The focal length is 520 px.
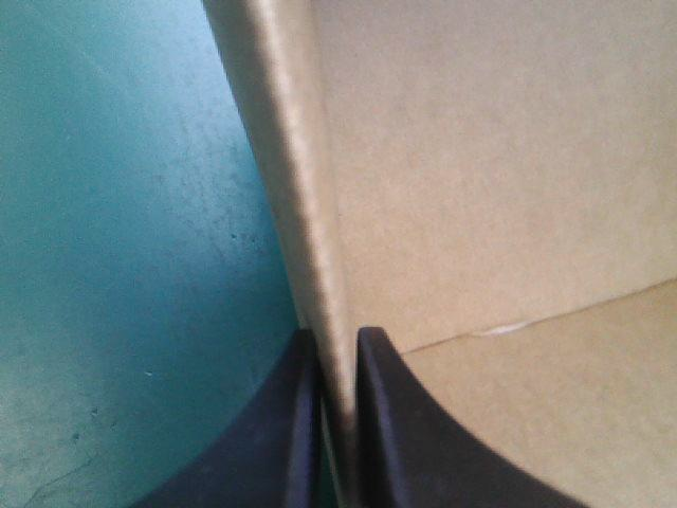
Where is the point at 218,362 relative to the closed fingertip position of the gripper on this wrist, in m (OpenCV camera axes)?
(-0.060, 0.037, 0.146)

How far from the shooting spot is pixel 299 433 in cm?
7.6

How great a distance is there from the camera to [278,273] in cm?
27.2

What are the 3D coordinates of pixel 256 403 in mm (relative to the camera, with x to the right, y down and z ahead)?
(-13, 29, 85)

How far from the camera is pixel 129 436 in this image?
258mm

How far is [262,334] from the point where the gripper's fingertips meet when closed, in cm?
15.7

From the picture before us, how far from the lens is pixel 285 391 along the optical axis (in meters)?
0.09

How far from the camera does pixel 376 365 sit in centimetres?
9.6

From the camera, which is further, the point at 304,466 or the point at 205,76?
the point at 205,76

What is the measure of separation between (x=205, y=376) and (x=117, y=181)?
4.18 inches

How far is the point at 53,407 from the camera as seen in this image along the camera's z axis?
0.828 ft

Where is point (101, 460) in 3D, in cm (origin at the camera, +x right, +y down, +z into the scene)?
(-11.3, 11.3, 25.6)

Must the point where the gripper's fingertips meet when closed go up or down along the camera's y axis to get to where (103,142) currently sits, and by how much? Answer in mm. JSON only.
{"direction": "up", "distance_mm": 73}

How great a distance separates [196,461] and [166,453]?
0.713ft

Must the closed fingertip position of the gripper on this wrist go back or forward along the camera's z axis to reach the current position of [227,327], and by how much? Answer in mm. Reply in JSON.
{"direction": "forward", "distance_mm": 147}

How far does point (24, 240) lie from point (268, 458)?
0.754 ft

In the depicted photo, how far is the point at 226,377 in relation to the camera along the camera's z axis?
10.48 inches

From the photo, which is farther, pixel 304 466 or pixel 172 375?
pixel 172 375

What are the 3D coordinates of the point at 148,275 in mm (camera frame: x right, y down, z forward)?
(-92, 24, 260)

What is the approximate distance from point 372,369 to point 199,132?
0.20 metres

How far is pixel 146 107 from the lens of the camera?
26.2cm

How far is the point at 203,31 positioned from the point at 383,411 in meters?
0.24

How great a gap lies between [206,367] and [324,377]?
0.581 feet

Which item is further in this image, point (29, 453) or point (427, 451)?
point (29, 453)

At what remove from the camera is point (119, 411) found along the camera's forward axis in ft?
0.84
